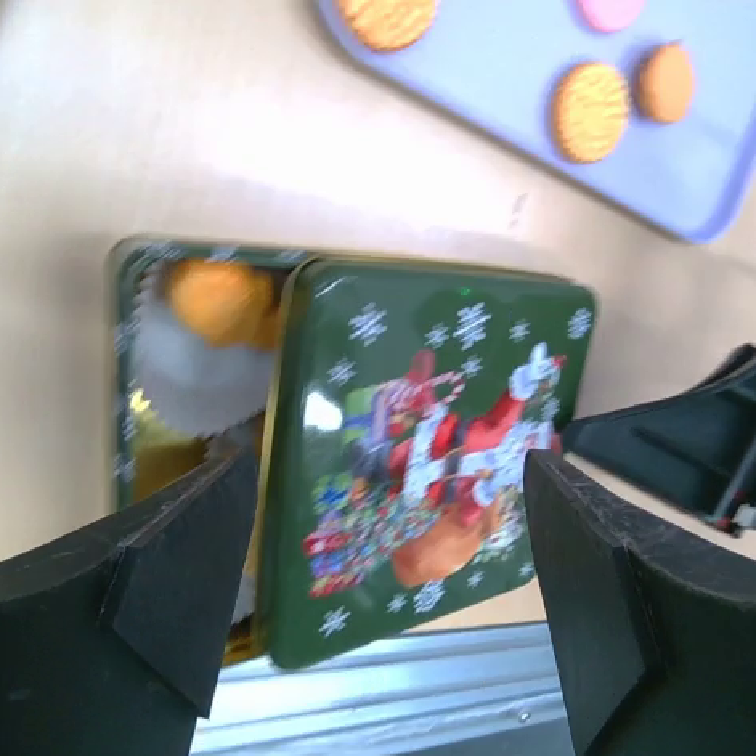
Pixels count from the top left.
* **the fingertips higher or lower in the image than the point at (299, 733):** higher
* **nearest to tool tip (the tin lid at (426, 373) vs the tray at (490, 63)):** the tin lid
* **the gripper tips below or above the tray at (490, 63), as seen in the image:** below
